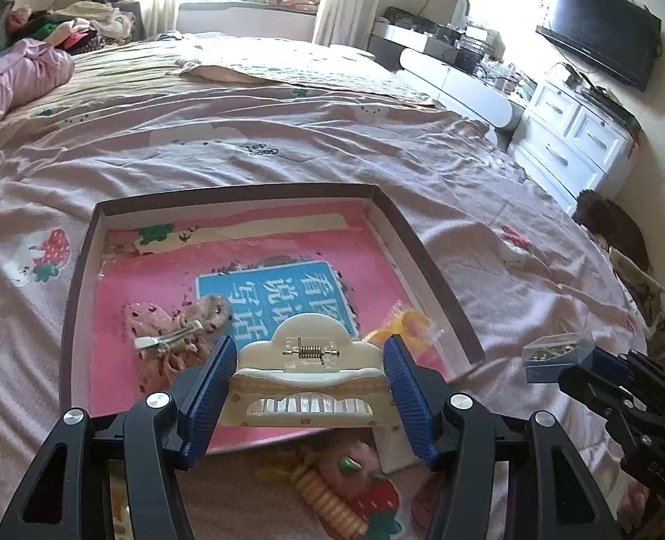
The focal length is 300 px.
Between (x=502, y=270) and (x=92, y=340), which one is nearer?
(x=92, y=340)

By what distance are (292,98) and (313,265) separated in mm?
456

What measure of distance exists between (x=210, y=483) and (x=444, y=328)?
0.727ft

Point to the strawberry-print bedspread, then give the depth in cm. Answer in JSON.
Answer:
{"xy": [289, 141], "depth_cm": 43.0}

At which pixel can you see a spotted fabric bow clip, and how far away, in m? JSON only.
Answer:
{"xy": [176, 334], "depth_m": 0.173}

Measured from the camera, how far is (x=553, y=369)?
0.440ft

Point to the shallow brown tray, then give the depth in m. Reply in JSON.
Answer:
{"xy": [427, 270], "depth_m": 0.279}

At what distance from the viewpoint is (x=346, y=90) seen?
2.359 ft

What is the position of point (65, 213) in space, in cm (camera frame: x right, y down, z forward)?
(-29.5, -6.4, 23.8)

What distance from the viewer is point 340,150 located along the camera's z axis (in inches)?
17.22

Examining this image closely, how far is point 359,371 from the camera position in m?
0.108

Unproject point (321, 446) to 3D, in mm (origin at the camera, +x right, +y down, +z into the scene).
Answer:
(-5, 107, 162)

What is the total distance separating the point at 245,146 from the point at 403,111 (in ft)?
1.362

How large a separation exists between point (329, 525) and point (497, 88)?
2.139 meters

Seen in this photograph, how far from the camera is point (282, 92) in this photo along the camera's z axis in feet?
1.835

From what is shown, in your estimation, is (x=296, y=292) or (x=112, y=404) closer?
(x=112, y=404)

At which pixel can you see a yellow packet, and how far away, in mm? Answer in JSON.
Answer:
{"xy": [408, 327], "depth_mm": 242}

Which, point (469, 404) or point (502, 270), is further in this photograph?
point (502, 270)

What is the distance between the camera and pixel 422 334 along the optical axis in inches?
9.54

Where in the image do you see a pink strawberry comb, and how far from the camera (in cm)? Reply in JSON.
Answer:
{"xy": [338, 492], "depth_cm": 14.8}

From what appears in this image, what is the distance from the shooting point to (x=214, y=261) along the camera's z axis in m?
0.257

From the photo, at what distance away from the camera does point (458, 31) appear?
1.627 m
